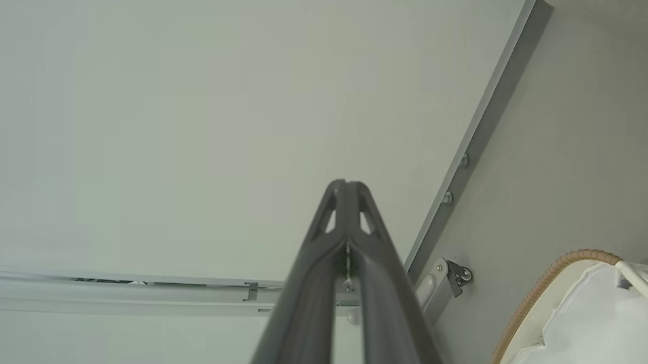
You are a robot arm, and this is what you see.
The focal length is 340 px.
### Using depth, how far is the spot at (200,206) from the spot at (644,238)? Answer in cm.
75.8 cm

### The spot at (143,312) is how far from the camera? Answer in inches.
28.8 in

